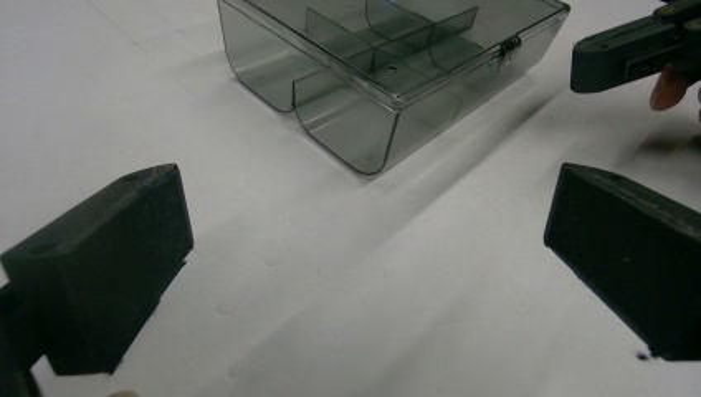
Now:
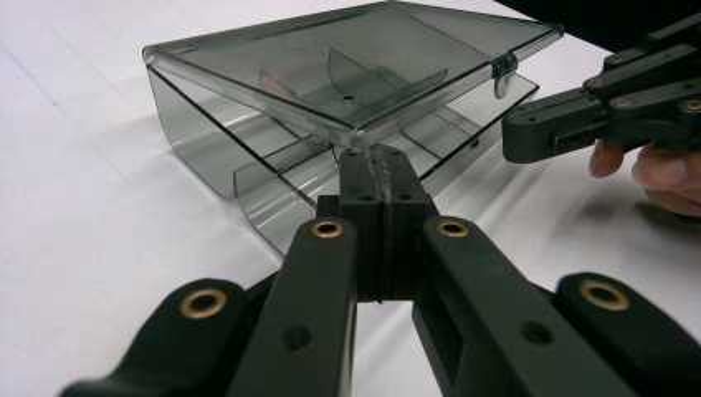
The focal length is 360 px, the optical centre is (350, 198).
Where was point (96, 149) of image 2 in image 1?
[173, 76]
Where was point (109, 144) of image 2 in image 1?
[183, 73]
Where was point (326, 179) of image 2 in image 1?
[369, 101]
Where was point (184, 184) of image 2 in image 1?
[247, 103]
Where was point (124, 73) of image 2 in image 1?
[188, 20]
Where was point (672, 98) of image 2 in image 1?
out of view
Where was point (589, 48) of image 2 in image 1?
out of view
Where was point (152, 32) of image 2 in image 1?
out of view
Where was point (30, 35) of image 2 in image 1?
out of view
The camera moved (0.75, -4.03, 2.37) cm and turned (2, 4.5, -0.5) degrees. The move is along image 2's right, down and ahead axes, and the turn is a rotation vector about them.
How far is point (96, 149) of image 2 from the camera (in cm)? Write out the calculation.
In image 1: (173, 76)
Lens distortion: small
With the camera's turn undone = (173, 76) rotated by (-2, -4.5, 0.5) degrees = (140, 83)
Disparity in y = 83 - 149 = -66 px
Pixels from centre = 83 - 198 = -115 px
Depth = (focal length × move down - pixels from centre × move ahead) / disparity = (360 × (-4.03) - (-115) × 2.37) / (-66) = (-1450.8 - (-272.55)) / (-66) = -1178.25 / (-66) = 17.9 cm
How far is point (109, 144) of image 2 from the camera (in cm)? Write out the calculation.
In image 1: (183, 73)
Lens distortion: small
With the camera's turn undone = (183, 73) rotated by (-2, -4.5, 0.5) degrees = (151, 81)
Disparity in y = 81 - 144 = -63 px
Pixels from centre = 81 - 198 = -117 px
Depth = (focal length × move down - pixels from centre × move ahead) / disparity = (360 × (-4.03) - (-117) × 2.37) / (-63) = (-1450.8 - (-277.29)) / (-63) = -1173.51 / (-63) = 18.6 cm
